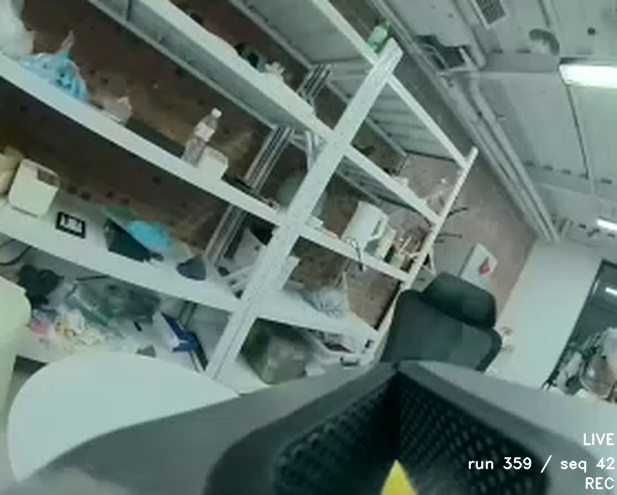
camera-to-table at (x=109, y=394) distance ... 55 centimeters
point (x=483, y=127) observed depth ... 243 centimeters
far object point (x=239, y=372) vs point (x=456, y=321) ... Point (x=239, y=372)
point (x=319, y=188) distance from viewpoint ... 147 centimeters
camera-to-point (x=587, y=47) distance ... 138 centimeters
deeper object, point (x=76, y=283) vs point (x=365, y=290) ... Point (x=365, y=290)
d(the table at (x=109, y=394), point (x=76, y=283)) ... 114 centimeters
